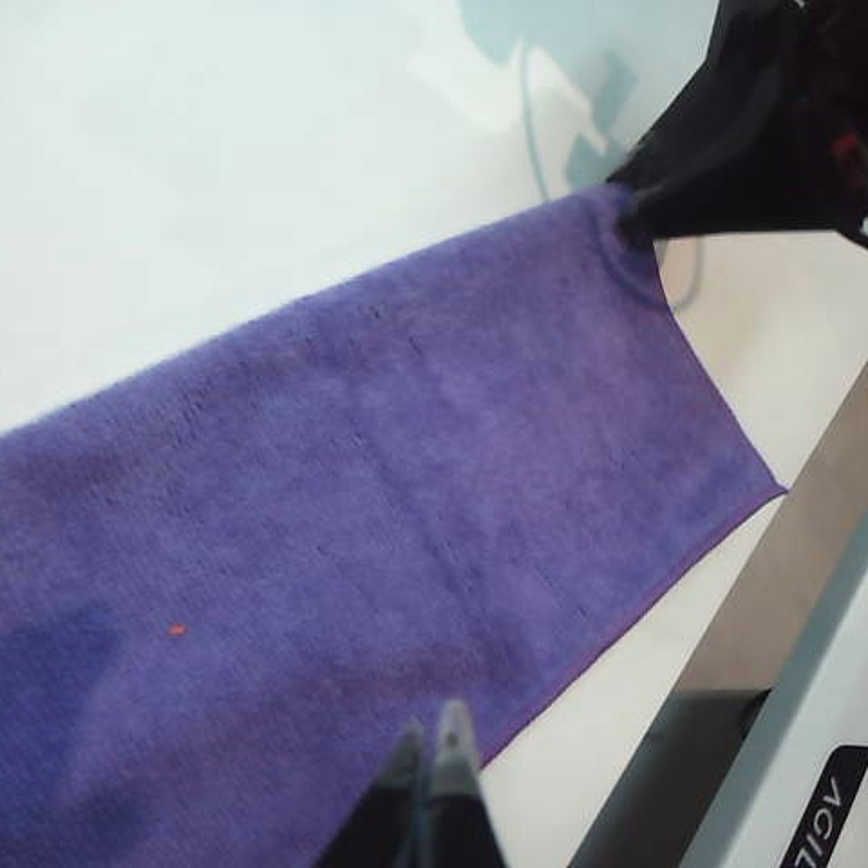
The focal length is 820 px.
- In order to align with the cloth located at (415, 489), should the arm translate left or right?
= left
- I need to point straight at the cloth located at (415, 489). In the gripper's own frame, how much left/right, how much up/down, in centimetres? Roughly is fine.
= left 2 and down 6
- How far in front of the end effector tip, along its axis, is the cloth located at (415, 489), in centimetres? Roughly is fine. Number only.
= 15
